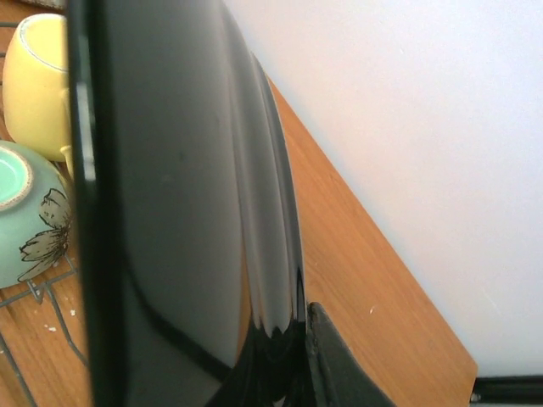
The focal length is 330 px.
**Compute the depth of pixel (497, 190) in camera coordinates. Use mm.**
Around 435 mm.

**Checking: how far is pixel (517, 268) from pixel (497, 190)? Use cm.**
Around 11.9 cm.

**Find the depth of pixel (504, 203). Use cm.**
Around 43.7 cm.

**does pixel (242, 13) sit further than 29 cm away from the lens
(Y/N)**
Y.

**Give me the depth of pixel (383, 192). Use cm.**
Around 53.9 cm.

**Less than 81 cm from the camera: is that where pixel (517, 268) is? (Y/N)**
Y.

